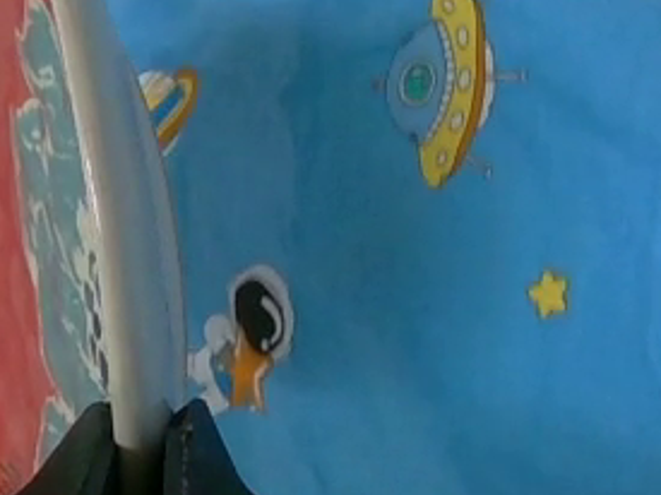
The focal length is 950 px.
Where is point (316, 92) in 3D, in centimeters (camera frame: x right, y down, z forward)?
(-0.6, -5.1, 31.9)

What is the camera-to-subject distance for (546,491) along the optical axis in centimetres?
25.7

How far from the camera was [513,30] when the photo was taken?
0.263 metres

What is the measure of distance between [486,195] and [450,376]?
0.053m

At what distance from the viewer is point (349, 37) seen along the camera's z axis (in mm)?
307

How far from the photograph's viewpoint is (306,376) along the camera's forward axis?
32.5 centimetres

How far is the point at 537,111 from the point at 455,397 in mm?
83

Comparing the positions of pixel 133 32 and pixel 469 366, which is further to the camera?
pixel 133 32

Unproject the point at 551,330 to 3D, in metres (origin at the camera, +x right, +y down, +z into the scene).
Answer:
(0.056, 0.022, 0.255)

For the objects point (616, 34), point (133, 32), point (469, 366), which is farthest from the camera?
point (133, 32)

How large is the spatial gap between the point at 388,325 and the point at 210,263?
0.094 meters

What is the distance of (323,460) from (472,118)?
0.124 metres

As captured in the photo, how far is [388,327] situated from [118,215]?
0.581ft

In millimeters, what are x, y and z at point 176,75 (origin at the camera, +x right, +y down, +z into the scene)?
(-62, -68, 377)

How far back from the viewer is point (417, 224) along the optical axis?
11.35 inches

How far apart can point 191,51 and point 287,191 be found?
0.257 ft

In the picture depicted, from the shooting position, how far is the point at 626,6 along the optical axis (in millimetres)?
240

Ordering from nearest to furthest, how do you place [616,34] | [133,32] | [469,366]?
[616,34] → [469,366] → [133,32]

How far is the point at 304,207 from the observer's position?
0.324m

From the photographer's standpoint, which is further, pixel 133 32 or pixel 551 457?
pixel 133 32

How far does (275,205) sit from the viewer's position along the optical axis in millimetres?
334

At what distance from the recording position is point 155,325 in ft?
0.416
